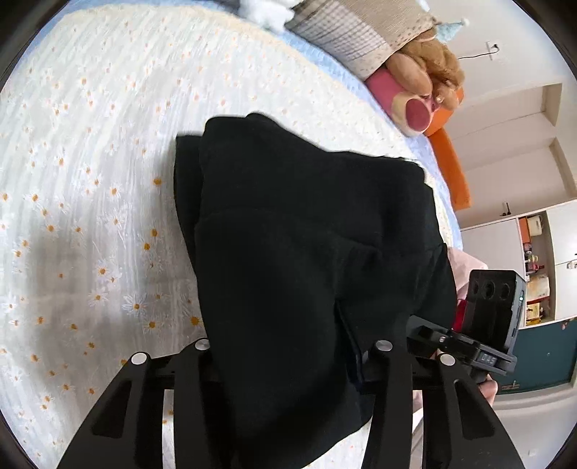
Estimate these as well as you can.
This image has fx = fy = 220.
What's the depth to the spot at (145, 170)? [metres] approximately 0.145 m
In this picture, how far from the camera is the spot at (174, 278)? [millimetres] approximately 149 mm
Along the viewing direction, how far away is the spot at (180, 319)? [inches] approximately 5.7 in
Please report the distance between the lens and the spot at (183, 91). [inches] approximately 6.8 in
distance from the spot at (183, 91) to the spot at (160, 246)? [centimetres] approximately 17.2 cm
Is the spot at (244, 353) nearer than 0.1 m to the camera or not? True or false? true
